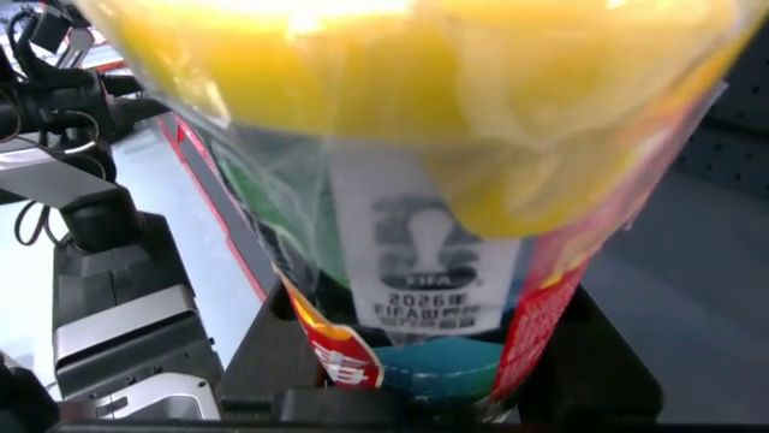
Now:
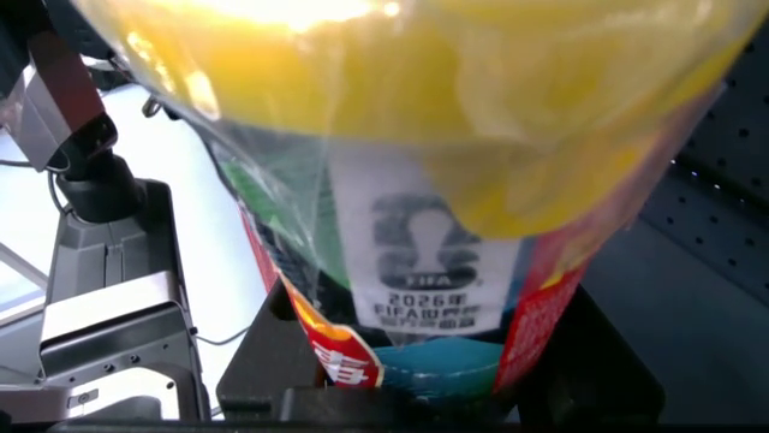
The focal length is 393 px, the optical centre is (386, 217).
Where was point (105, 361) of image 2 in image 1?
[125, 374]
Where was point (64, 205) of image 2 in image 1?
[61, 238]
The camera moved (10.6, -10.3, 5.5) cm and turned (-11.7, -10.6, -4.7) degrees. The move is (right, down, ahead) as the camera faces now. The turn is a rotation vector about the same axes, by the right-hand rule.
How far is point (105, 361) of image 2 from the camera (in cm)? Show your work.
In image 1: (125, 374)
Lens distortion: small
With the camera's turn undone = (125, 374) rotated by (11.7, 10.6, 4.7) degrees = (222, 261)
Shift in x = 222 - 105 = 117 px
Pixels from centre = 222 - 386 = -164 px
Depth = (focal length * move right - pixels from centre * move ahead) / shift = (393 * 10.6 - (-164) * 5.5) / 117 = (4165.8 - (-902)) / 117 = 5067.8 / 117 = 43.3 cm
